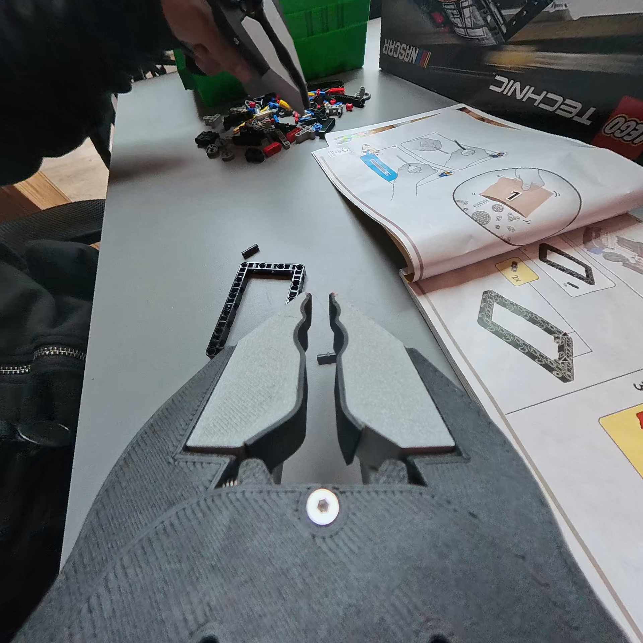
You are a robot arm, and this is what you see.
**Please tell me the depth of point x=222, y=134 as seen from the camera. Report lengths in inches.**
about 14.8 inches

**does point x=567, y=56 exceed 4.3 inches in distance from the camera
Yes or no?**
yes

**Please tell me the depth of point x=112, y=261 as seen from the camera. Report lengths in inches.**
about 10.2 inches

